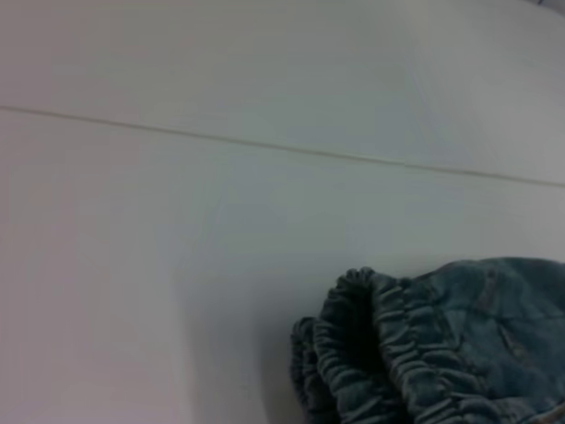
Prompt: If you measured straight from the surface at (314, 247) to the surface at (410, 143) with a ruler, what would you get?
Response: roughly 17.7 cm

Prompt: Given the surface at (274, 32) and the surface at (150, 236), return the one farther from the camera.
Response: the surface at (274, 32)

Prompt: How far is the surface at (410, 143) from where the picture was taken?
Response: roughly 45.8 cm

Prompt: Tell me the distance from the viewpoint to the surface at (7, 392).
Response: roughly 20.5 cm

